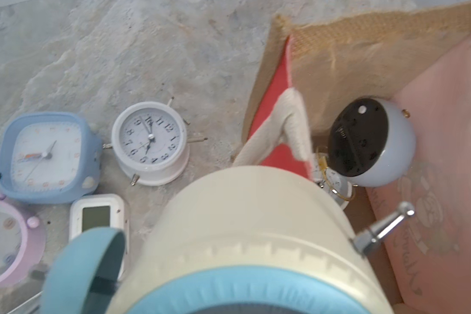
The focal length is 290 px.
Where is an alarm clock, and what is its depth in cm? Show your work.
Location: (49, 149)
Endpoints: (46, 203), (53, 112)
Size in the image = √((53 − 46)² + (203 − 112)²) = 91 px
Actual size ≈ 9.4 cm
Depth = focal length × actual size / size in the image = 290 × 9.4 / 91 = 30.0 cm
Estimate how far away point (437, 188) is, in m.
0.29
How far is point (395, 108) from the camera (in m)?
0.29
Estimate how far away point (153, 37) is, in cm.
40.6
